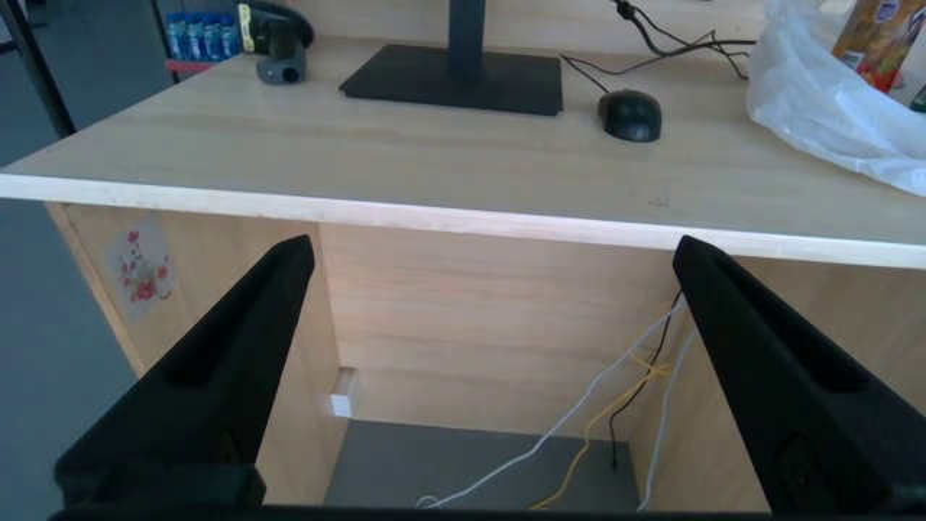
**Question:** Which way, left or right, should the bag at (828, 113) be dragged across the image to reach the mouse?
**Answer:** left

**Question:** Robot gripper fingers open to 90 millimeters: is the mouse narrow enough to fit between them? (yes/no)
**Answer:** yes

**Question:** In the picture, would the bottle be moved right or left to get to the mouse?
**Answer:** right

